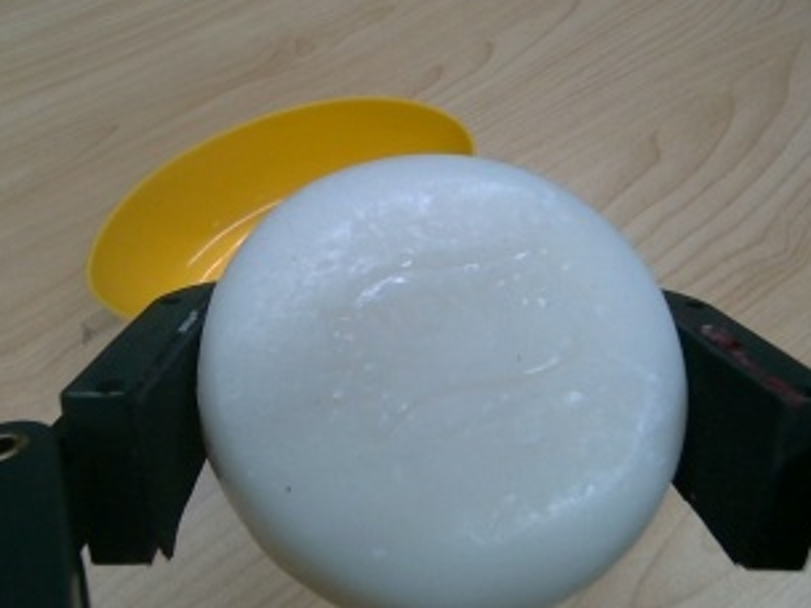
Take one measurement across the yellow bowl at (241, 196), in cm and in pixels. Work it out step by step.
Real size ≈ 12.2 cm
Edge pixels: (88, 270), (426, 104)
Size in pixels = sqrt((426 - 88)^2 + (270 - 104)^2) = 377 px
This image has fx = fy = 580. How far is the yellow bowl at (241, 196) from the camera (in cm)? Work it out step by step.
Distance = focal length * real size / size in pixels = 580 * 12.2 / 377 = 18.8 cm
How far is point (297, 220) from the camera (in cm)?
8.2
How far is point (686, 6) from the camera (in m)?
0.315
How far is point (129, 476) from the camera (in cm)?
6.7
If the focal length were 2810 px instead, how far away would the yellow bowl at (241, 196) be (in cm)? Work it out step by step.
Distance = focal length * real size / size in pixels = 2810 * 12.2 / 377 = 90.9 cm
